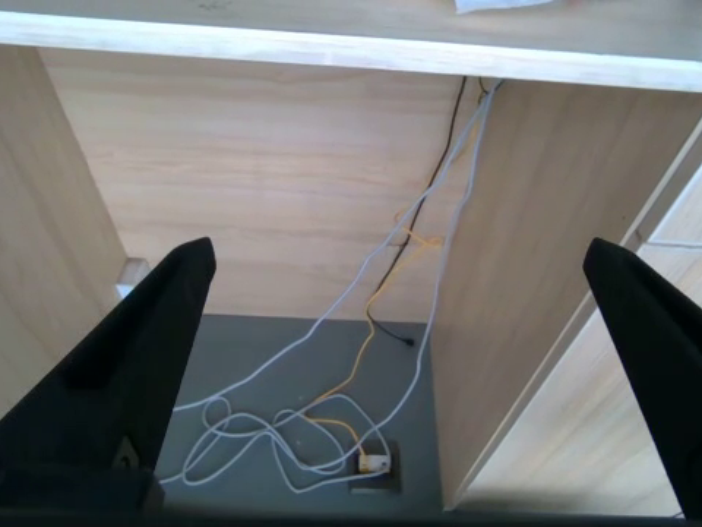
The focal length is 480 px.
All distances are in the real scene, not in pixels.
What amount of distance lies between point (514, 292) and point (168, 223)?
761 millimetres

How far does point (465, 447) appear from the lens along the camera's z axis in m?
0.881

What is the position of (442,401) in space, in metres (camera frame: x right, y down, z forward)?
(0.204, 0.307, 1.081)

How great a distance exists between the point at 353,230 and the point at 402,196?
14.0 centimetres

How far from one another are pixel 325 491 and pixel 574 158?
33.16 inches

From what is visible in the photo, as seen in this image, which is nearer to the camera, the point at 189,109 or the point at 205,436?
the point at 189,109

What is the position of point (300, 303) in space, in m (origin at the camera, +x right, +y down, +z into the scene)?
(-0.126, 0.105, 1.275)

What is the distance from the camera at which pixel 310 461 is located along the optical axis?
1.082 meters

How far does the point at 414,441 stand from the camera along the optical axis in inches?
43.79

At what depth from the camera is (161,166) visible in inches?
38.92

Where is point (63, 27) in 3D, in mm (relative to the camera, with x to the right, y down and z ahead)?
(-151, -124, 268)

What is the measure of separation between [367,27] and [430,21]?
1.49 inches

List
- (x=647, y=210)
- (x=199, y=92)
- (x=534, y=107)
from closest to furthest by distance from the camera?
(x=647, y=210)
(x=534, y=107)
(x=199, y=92)

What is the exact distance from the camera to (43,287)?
862 millimetres

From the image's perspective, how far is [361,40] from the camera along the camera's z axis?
0.263 metres

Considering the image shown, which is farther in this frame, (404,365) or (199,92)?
(404,365)

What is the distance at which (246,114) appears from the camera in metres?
0.895

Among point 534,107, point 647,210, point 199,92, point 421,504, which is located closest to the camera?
point 647,210

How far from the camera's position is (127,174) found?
3.309ft

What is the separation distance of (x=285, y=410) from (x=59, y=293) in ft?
1.743

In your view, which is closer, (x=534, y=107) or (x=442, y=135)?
(x=534, y=107)

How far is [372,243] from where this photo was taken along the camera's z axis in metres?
1.107

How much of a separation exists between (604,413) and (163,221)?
920 mm
